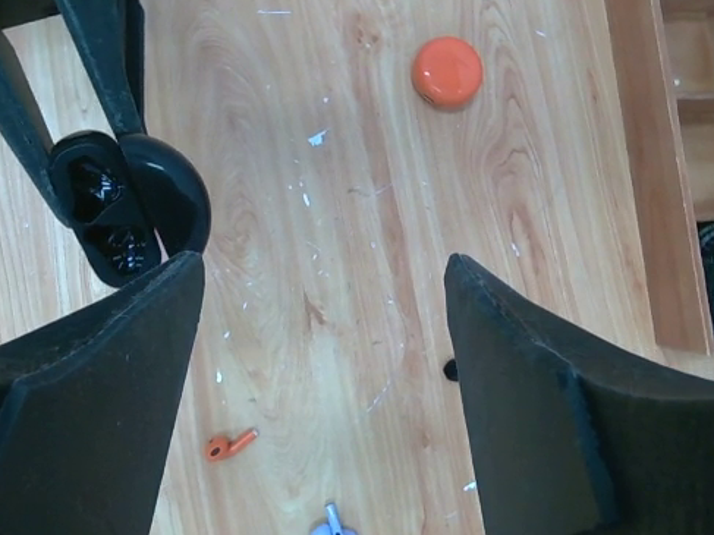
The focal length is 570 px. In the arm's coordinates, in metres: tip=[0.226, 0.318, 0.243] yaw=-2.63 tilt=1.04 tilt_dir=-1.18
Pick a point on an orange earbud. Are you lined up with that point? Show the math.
Orange earbud: pixel (220, 447)
Spot straight below the gripper: (266, 279)
Gap right in the image: about -0.027 m
Gap up in the image: about -0.101 m
Image right, in the arm's axes = (cos(yaw), sin(yaw)) = (cos(-2.63), sin(-2.63)) = (-0.872, -0.490)
Image up, in the arm's axes = (-sin(yaw), cos(yaw)) = (0.490, -0.872)
Move = gap right * image right + gap up * image up = -0.027 * (-0.872, -0.490) + (-0.101) * (0.490, -0.872) = (-0.026, 0.101) m
Target = tip + move = (0.226, 0.318) + (-0.026, 0.101) = (0.200, 0.419) m
Distance to move = sqrt((-0.026)^2 + 0.101^2) = 0.104 m
Lined up (within 0.02 m)? 0.104 >= 0.02, so no
